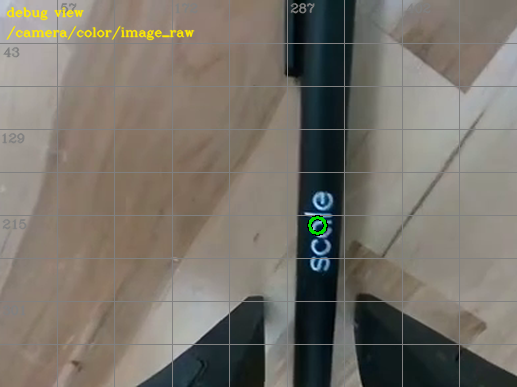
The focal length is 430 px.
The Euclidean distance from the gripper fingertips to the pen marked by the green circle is 3 cm.
